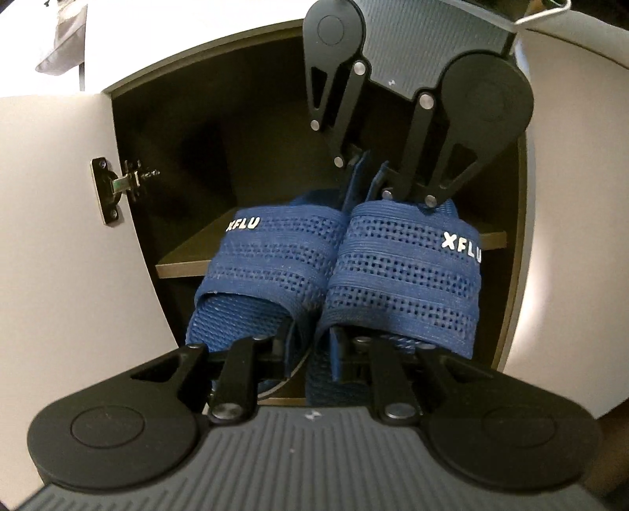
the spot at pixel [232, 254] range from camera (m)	0.177
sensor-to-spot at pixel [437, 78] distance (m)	0.100
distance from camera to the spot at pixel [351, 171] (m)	0.169
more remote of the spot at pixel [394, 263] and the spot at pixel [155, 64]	spot at pixel [155, 64]
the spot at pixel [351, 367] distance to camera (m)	0.099
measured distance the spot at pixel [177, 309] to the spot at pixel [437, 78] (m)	0.319
